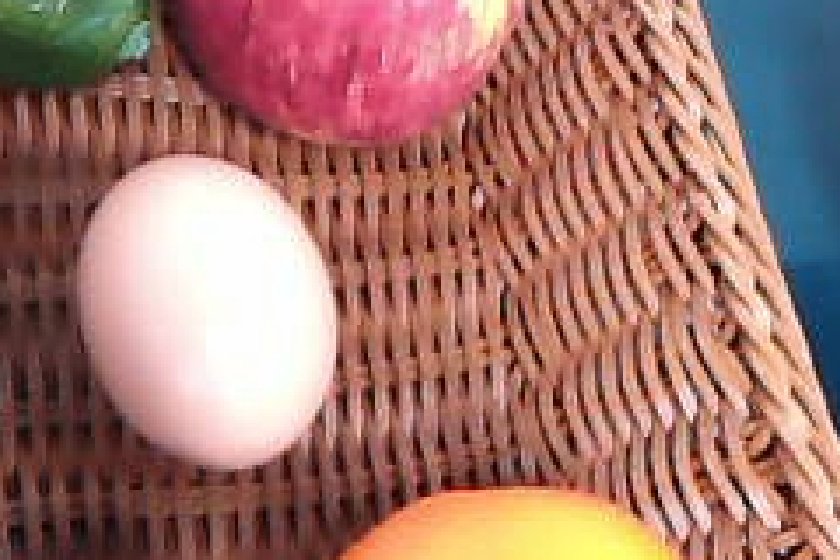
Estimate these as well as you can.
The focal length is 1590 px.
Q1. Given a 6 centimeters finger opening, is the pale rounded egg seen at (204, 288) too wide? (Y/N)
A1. N

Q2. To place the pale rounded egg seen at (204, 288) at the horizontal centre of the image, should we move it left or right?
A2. right

